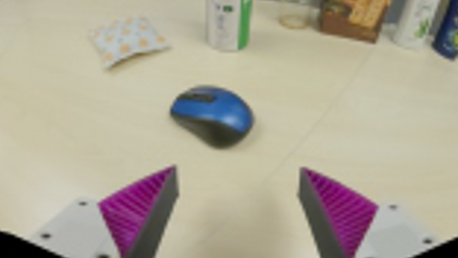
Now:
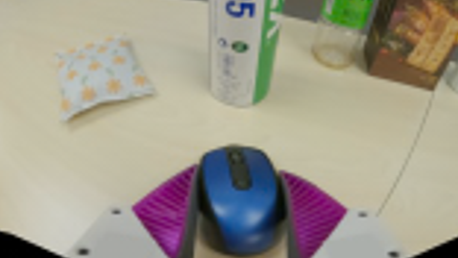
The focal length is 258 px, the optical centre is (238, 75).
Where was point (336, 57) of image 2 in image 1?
[296, 22]
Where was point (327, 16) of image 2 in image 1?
out of view
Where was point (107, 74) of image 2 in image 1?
[136, 36]
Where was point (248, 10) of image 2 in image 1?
out of view
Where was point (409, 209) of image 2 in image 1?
[353, 110]
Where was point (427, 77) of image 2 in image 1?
[368, 33]
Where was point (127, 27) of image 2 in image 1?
[140, 10]
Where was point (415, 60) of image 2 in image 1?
[355, 19]
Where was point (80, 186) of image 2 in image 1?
[125, 104]
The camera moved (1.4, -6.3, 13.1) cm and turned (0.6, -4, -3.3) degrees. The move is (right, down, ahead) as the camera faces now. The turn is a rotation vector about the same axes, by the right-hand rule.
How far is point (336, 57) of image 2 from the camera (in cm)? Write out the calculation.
Same point in image 1: (296, 22)
Lens distortion: too large to triangulate
Depth by eye ≈ 30.5 cm
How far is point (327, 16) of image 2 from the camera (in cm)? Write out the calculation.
Same point in image 1: out of view, so can't triangulate
Depth by eye ≈ 28.6 cm
